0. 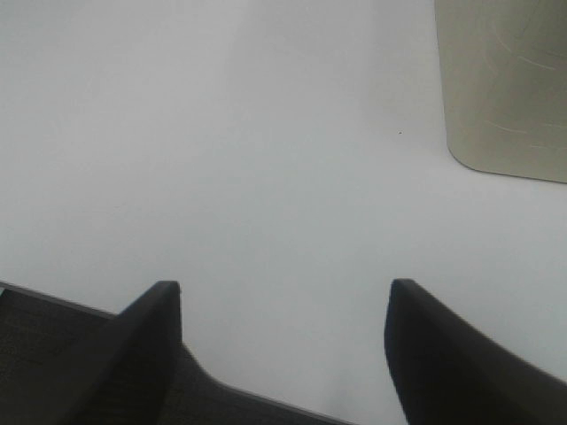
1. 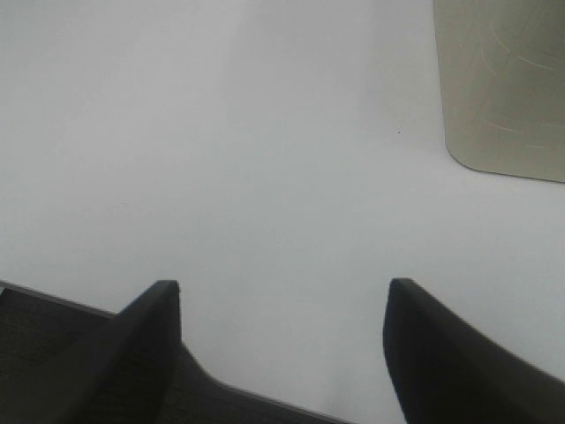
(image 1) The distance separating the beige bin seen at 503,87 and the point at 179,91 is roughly thirty-one centimetres.
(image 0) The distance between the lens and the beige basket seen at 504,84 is thirty-five centimetres.
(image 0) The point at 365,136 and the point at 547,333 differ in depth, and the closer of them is the point at 547,333.
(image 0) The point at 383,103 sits forty-seven centimetres from the camera.
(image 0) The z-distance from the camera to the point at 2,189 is thirty-nine centimetres.
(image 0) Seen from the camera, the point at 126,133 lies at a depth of forty-three centimetres.
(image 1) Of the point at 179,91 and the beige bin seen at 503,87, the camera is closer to the beige bin seen at 503,87.
